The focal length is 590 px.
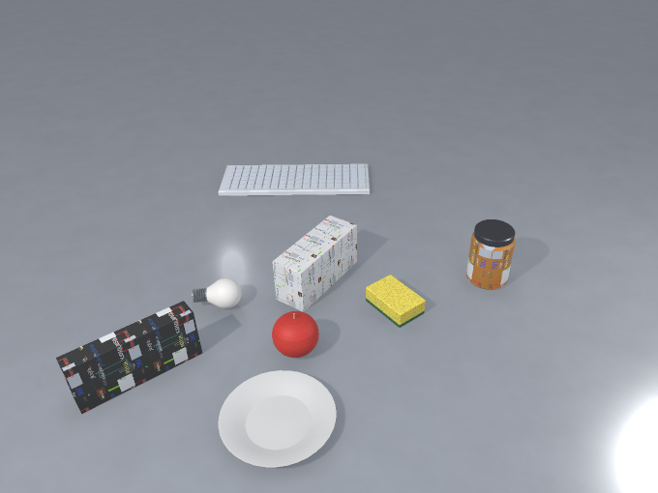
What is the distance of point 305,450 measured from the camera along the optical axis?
813 millimetres

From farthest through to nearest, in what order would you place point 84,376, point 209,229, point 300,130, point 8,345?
point 300,130, point 209,229, point 8,345, point 84,376

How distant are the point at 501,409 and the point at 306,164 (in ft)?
2.705

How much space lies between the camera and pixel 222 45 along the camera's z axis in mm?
2323

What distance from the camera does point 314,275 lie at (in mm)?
1050

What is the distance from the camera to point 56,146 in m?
1.636

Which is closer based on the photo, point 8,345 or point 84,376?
point 84,376

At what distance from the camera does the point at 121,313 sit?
1.076m

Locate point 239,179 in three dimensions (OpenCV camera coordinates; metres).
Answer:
(-0.217, -0.163, 1.429)

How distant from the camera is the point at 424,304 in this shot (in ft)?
3.395

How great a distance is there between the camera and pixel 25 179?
1.490 meters

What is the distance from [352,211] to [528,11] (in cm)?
185.9

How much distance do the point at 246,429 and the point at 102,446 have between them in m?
0.206

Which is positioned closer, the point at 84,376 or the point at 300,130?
the point at 84,376

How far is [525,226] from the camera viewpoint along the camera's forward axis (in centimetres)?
126.4

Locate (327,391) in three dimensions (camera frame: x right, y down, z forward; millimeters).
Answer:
(-2, 221, 892)

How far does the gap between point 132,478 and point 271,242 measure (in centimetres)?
56.6
